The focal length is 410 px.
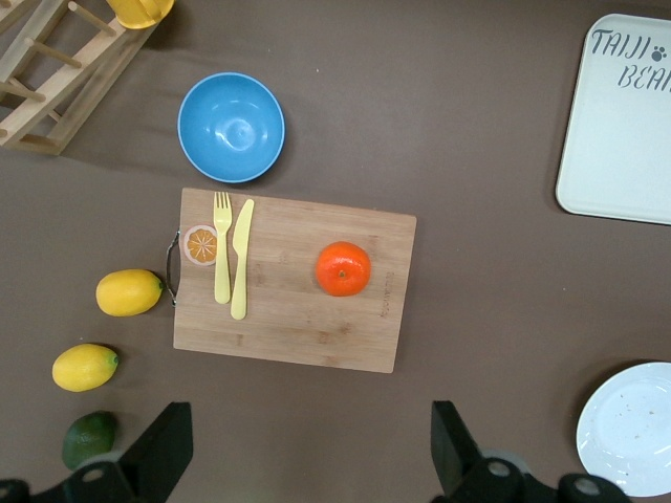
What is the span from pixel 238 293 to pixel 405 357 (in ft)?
0.876

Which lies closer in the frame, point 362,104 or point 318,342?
point 362,104

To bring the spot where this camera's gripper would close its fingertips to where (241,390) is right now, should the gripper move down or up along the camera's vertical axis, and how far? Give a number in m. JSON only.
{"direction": "down", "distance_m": 0.144}

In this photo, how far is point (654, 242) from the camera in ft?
1.954

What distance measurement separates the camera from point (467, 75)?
0.556 metres

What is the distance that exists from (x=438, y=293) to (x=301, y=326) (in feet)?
0.685

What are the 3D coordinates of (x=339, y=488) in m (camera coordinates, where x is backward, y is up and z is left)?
(-0.651, -0.376, 0.000)

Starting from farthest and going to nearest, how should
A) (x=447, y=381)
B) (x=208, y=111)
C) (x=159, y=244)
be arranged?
1. (x=447, y=381)
2. (x=159, y=244)
3. (x=208, y=111)

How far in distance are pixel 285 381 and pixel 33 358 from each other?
38.5cm

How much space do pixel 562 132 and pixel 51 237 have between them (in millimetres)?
745

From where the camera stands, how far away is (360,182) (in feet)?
1.894

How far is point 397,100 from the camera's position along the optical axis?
0.559m

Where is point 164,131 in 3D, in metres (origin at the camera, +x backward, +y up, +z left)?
(-0.561, 0.173, 0.243)

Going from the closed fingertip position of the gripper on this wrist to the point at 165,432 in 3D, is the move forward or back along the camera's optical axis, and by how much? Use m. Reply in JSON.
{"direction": "back", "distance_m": 0.037}

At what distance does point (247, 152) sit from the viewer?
0.556 meters

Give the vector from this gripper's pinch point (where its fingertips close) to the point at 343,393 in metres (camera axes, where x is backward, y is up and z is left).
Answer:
(-0.462, -0.150, -0.017)

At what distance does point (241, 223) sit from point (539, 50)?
1.555 feet

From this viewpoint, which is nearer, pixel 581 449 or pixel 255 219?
pixel 255 219

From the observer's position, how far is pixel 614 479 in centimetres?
64.0

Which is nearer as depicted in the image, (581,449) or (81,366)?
(81,366)

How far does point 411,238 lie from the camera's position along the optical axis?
0.578m

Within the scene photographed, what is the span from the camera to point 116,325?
60.4cm

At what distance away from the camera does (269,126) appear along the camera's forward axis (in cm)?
54.1

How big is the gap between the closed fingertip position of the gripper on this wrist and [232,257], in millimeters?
440

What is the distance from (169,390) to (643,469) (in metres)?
0.758

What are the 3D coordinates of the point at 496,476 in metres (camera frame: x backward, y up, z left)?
(-0.100, -0.055, -0.039)

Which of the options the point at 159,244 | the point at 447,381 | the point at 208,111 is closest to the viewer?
the point at 208,111
